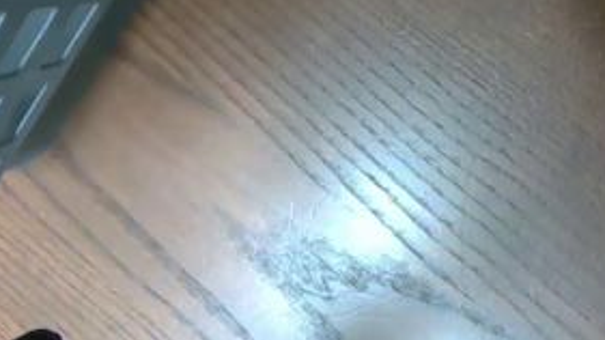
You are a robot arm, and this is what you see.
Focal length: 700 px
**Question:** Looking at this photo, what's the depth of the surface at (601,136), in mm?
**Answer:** Roughly 234 millimeters.

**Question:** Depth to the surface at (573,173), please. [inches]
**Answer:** Roughly 9.4 inches.

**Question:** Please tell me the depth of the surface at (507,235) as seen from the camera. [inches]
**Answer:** Roughly 10.0 inches.

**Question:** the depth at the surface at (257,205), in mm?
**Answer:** Roughly 291 millimeters.

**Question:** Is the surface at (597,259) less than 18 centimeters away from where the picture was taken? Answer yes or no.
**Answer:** No.

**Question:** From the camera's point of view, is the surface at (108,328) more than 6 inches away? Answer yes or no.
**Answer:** Yes.

